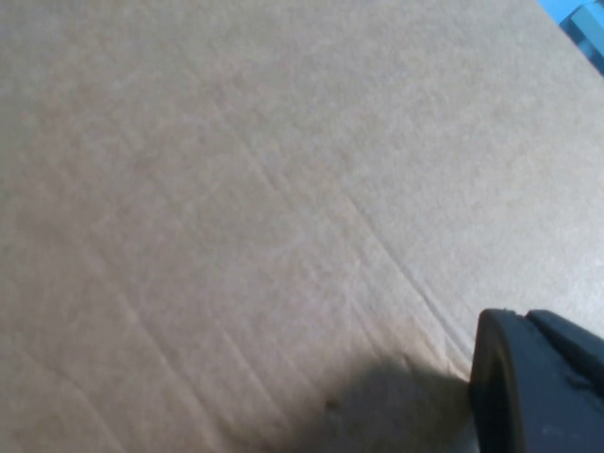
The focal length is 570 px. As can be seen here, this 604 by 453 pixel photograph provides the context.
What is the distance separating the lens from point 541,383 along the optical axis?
3.48 inches

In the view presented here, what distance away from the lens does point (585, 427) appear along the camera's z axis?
77 mm

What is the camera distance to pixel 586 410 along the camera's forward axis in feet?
0.269

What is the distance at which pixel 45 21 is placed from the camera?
0.131 m

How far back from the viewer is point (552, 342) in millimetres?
102
